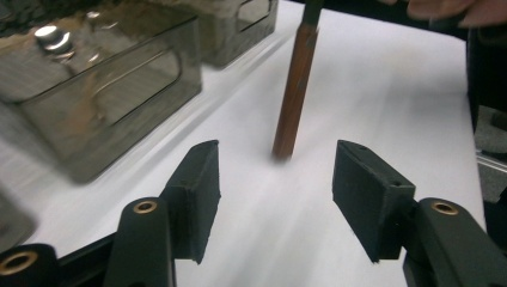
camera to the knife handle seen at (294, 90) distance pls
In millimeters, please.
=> 178 millimetres
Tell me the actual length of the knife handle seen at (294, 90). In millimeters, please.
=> 103 millimetres
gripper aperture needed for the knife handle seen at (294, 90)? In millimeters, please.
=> 14 millimetres
